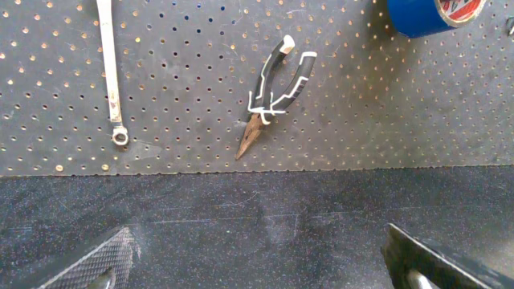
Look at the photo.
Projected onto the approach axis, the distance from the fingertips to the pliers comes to 22.8 centimetres.
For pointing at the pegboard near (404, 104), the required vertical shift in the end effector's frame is down.
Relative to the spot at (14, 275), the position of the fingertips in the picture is higher.
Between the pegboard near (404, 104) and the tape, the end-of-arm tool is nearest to the tape.
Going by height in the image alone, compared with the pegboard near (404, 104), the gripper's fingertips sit lower.
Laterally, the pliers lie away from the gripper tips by 0.9 centimetres to the right.
